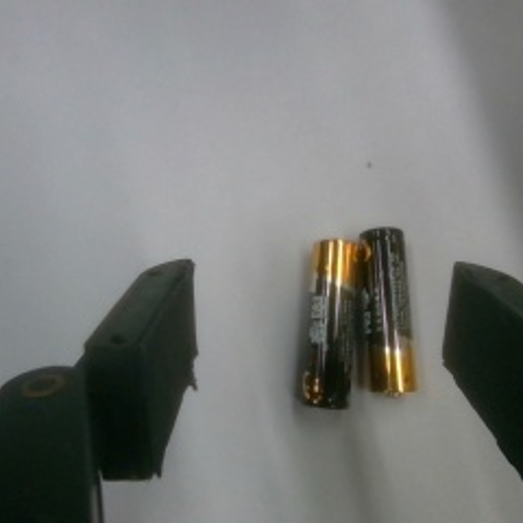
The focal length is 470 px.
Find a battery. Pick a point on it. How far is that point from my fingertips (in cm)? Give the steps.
Where the fingertips would meet: at (315, 298), depth: about 11.2 cm
Battery: at (386, 297), depth: about 13.7 cm
Ahead = object depth - fingertip depth = 13.7 - 11.2 = 2.5 cm
Right of the fingertips: about 2.3 cm
Down from the fingertips: about 0.2 cm
Total distance = sqrt(ahead^2 + right^2 + down^2) = sqrt(2.5^2 + 2.3^2 + 0.2^2) = 3.4 cm
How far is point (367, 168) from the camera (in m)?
0.159
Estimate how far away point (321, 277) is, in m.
0.139
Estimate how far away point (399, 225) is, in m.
0.155
